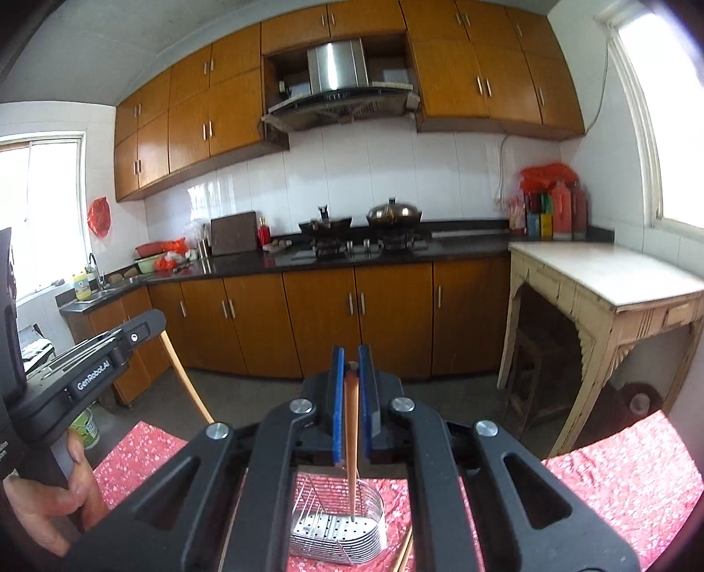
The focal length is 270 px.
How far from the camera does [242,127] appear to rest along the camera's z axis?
4.311ft

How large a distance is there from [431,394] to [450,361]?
209 mm

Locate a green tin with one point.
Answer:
(86,429)

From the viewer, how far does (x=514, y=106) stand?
3.470ft

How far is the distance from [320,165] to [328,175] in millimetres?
90

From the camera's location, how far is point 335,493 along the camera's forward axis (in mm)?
321

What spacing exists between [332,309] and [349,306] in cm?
8.7

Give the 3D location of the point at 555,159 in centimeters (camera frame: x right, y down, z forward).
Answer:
(149.2, -93.8, 139.3)

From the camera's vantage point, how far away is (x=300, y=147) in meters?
1.664

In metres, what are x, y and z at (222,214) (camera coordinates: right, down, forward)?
(-1.002, -0.567, 1.893)

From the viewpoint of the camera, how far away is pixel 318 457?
2.55 inches

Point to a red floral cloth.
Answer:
(616, 484)

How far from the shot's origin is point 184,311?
153.2 cm

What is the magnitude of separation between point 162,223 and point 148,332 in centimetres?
252.5

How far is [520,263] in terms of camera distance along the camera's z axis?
1.009 metres

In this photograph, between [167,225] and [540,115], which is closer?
[540,115]

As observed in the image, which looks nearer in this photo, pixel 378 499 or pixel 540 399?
pixel 378 499

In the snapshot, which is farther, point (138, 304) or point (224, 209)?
point (224, 209)

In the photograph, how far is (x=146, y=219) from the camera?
2.022 m
